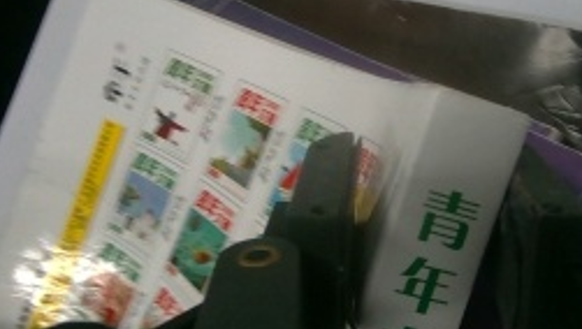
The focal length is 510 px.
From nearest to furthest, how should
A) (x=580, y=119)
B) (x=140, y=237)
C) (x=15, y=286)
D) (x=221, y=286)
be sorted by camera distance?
(x=221, y=286), (x=580, y=119), (x=140, y=237), (x=15, y=286)

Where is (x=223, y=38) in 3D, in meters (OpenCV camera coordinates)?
(-0.020, -0.039, 0.159)

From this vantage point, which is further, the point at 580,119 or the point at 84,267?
the point at 84,267

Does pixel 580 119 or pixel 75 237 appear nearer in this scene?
pixel 580 119

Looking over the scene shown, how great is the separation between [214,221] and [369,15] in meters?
0.090

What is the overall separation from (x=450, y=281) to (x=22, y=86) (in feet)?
1.330

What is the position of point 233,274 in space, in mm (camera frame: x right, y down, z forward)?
(-7, 14, 67)

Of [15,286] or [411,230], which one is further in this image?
[15,286]

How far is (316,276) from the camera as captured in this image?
7.4 cm

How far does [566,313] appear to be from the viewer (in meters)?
0.070

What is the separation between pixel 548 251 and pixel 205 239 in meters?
0.118

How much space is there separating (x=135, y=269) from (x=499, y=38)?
0.143 meters

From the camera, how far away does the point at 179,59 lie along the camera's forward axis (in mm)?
170

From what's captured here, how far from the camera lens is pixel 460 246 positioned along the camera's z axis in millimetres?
82

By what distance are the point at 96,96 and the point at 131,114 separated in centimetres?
1.9

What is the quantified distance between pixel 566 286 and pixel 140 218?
0.480 feet

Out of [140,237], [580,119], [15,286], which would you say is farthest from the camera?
[15,286]

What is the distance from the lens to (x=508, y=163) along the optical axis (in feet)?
0.263

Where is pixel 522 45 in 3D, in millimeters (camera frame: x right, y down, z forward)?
(67, -35, 137)

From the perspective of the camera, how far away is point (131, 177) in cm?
18.5

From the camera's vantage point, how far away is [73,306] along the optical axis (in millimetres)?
202

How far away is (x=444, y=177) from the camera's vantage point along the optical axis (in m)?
0.081

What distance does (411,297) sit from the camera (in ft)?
0.277
